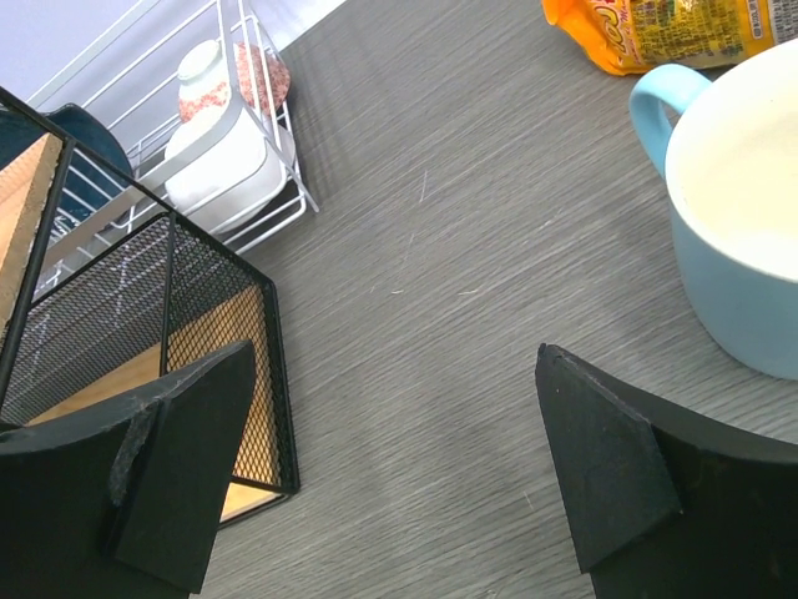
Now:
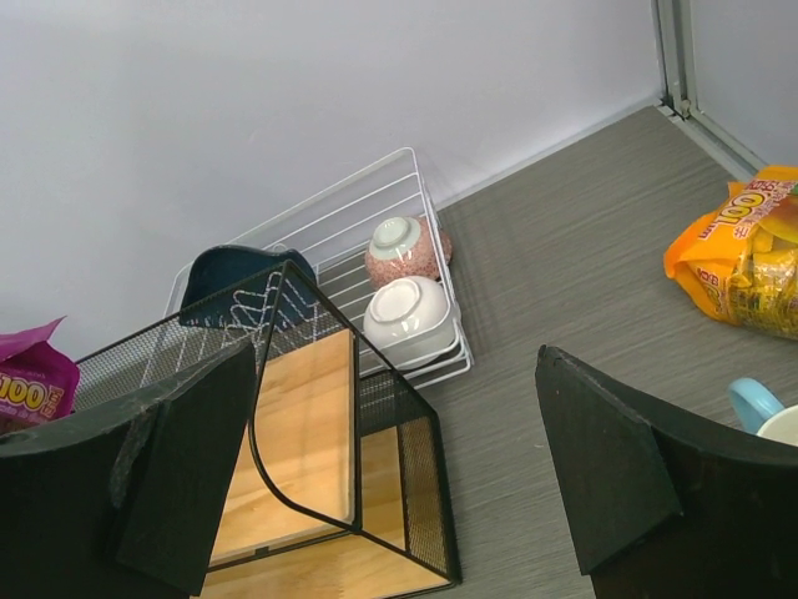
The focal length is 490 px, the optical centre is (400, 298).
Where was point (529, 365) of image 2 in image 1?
[386, 193]
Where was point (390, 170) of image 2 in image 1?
out of view
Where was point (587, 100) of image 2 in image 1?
out of view
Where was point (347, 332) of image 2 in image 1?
[46, 139]
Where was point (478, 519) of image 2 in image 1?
[321, 404]
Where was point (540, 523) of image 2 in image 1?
[400, 391]
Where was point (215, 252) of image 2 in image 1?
out of view
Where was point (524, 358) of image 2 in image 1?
[379, 188]
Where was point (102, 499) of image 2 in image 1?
on the gripper
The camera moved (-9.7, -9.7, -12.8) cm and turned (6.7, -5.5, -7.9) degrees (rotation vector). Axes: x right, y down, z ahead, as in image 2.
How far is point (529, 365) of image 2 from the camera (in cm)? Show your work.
Same point in image 1: (386, 193)
Lens distortion: small
With the camera's turn undone = (386, 193) rotated by (-6.7, 5.5, 7.9) degrees = (443, 254)
Shift in y = 254 - 365 = -111 px
Pixels from centre = 254 - 298 = -44 px
Depth = (focal length * move down - pixels from centre * move ahead) / shift = (490 * (-9.7) - (-44) * (-12.8)) / (-111) = (-4753 - 563.2) / (-111) = -5316.2 / (-111) = 47.9 cm
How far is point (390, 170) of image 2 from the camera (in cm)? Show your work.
Same point in image 1: out of view, so can't triangulate
Estimated depth ≈ 68.5 cm
